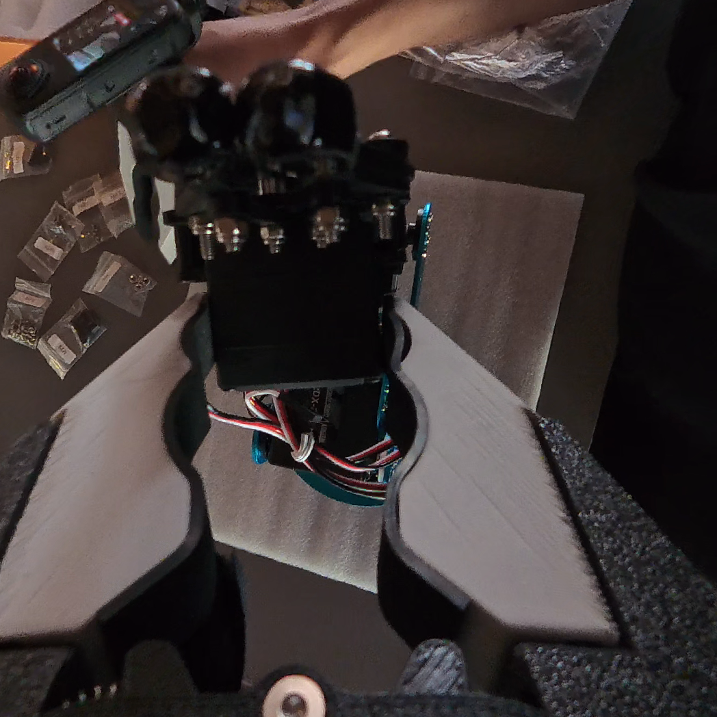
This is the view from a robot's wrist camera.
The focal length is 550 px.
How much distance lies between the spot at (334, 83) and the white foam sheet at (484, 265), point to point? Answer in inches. ~13.8 inches
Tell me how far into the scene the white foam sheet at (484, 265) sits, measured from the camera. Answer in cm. ~41.2 centimetres
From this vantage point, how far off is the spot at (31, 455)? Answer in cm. ~8.0 centimetres
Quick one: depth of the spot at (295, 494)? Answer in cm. ~41.7 centimetres
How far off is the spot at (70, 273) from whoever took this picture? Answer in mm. ~461 millimetres
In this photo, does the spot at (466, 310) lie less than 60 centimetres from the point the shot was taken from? yep
